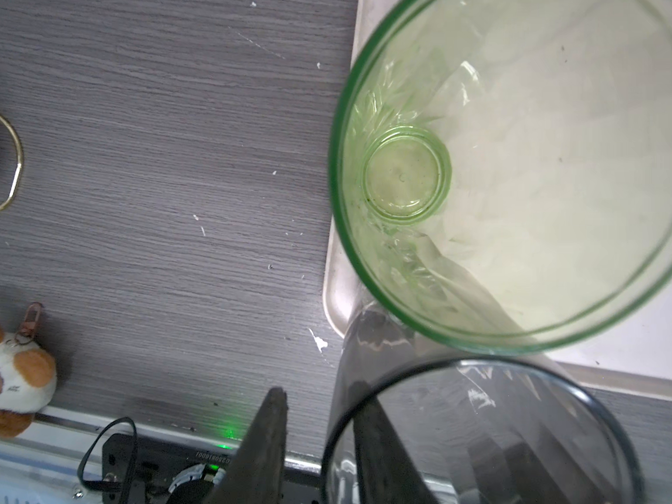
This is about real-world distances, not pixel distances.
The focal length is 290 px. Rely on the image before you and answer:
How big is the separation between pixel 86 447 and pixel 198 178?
25.5 centimetres

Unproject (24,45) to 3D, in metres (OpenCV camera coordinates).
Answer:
(-0.223, -0.138, 0.187)

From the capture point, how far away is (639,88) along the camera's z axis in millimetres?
180

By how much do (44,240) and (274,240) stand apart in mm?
189

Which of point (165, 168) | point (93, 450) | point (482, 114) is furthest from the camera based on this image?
point (93, 450)

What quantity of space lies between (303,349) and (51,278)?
215mm

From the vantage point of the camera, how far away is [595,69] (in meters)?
0.177

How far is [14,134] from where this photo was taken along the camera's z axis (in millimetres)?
199

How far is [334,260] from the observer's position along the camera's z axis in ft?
0.695

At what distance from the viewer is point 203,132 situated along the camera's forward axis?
0.198 metres

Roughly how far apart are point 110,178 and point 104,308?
0.101 metres

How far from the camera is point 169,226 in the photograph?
0.701 ft

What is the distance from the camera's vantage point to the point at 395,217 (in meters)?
0.194

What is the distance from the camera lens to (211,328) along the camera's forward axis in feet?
0.758

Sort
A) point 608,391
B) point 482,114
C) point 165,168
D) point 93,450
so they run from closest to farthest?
point 482,114
point 165,168
point 608,391
point 93,450

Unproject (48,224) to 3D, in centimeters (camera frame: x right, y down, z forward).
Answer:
(-23.0, -2.1, 21.5)

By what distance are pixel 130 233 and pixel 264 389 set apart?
15.8cm

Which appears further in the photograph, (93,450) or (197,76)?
(93,450)

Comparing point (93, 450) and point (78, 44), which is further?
point (93, 450)

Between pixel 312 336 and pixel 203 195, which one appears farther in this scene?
pixel 312 336

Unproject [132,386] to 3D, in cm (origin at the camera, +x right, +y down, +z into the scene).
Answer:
(-17.6, 10.8, 24.4)

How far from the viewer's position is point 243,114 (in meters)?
0.195

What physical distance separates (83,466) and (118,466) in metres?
0.036
